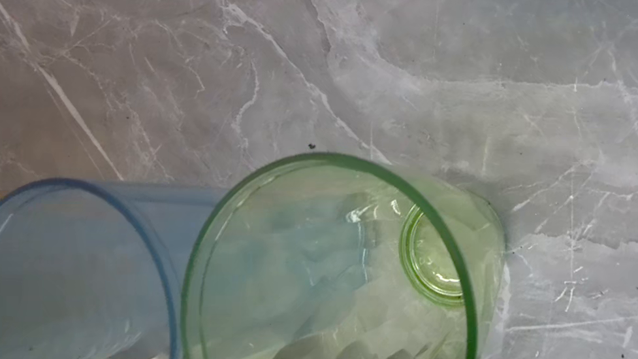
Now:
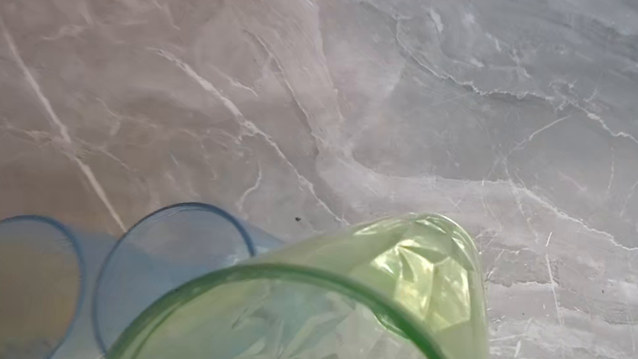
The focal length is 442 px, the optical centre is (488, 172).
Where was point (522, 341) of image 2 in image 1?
[634, 326]
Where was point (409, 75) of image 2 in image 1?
out of view
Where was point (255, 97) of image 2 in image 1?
out of view
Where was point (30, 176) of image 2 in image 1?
out of view
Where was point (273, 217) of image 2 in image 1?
[281, 143]
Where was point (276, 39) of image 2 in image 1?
out of view
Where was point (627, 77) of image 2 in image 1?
out of view
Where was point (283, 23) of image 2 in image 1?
out of view
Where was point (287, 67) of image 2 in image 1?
out of view
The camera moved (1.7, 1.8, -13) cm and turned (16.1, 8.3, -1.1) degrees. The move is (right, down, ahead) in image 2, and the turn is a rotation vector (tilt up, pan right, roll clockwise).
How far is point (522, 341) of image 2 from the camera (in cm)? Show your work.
Match in image 1: (634, 326)
Lens distortion: small, but non-square pixels can throw off triangulation
Estimated depth ~ 34.2 cm
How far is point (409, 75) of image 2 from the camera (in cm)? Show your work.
Match in image 1: out of view, so can't triangulate
Estimated depth ~ 40.8 cm
